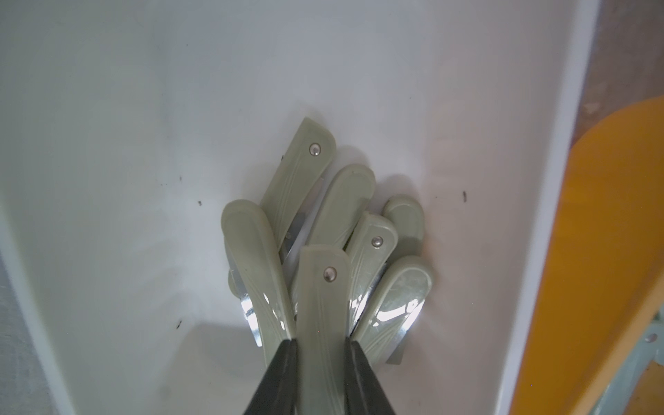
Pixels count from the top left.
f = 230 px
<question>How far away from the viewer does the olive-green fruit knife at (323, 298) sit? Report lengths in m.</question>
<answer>About 0.092 m.</answer>
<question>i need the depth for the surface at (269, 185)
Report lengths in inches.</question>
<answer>About 4.6 in from the camera.</answer>
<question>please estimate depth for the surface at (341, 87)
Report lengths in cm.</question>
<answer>That's 11.5 cm.</answer>
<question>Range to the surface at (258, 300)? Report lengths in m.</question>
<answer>Maybe 0.109 m.</answer>
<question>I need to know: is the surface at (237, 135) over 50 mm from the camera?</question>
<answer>Yes.</answer>
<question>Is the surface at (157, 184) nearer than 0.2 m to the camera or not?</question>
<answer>Yes.</answer>
